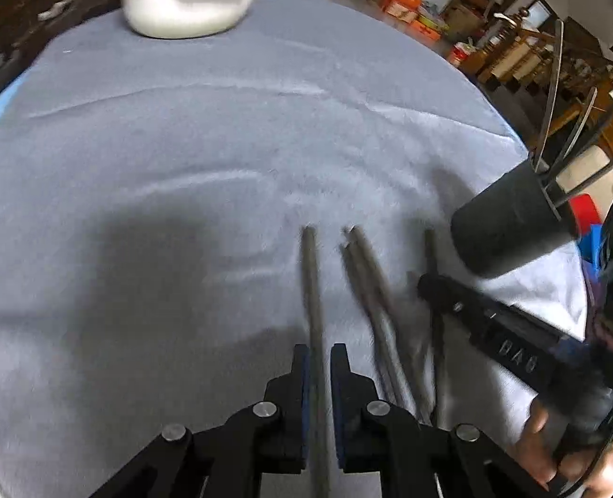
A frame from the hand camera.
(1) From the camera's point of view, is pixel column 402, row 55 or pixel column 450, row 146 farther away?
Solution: pixel column 402, row 55
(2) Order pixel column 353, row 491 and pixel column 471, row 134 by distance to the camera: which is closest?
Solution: pixel column 353, row 491
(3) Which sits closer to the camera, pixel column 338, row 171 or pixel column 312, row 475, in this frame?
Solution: pixel column 312, row 475
